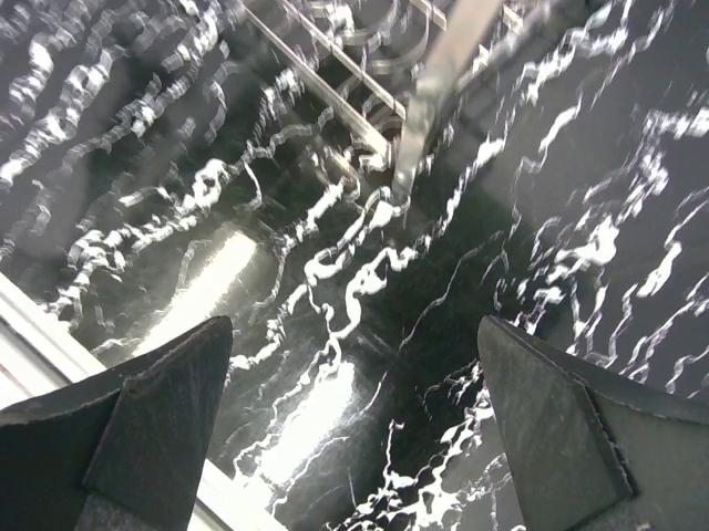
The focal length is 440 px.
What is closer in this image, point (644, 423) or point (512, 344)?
point (644, 423)

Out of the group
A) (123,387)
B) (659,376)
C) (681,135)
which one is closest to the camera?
(123,387)

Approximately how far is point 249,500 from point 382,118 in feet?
1.133

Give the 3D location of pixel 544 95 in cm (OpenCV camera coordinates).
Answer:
(16.8, -15.8, 39.0)

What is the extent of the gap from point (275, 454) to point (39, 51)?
1.452 feet

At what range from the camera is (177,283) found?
0.378 meters

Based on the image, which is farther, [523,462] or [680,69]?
[680,69]

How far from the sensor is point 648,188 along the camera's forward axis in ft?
1.223

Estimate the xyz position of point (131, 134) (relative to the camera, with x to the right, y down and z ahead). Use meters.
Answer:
(-0.212, -0.127, 0.401)

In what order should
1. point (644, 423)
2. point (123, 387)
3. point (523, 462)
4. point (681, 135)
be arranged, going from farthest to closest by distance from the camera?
point (681, 135) → point (523, 462) → point (123, 387) → point (644, 423)

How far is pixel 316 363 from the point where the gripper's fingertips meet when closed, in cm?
22.4

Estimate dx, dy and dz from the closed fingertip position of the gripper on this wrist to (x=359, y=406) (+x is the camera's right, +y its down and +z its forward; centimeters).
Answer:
(0.2, 9.3, 20.7)

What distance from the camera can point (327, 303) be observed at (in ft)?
1.214

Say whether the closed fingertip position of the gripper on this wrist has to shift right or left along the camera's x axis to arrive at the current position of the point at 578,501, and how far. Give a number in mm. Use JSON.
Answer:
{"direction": "right", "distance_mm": 44}

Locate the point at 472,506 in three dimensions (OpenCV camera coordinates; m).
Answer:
(0.090, 0.187, 0.341)

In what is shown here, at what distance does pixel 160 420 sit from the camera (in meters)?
0.096

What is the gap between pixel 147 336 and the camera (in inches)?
14.67

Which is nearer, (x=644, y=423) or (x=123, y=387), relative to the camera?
(x=644, y=423)

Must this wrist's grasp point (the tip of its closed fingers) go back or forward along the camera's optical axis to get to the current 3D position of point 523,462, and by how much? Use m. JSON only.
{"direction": "back", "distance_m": 0.040}

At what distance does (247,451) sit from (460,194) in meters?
0.283

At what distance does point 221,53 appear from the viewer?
409 millimetres

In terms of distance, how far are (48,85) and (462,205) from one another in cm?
40.9

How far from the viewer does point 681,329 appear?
13.94 inches

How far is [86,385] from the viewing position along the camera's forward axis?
0.087m

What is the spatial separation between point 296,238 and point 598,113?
292mm

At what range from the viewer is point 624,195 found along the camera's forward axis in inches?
14.68

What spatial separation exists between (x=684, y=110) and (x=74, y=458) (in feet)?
1.610
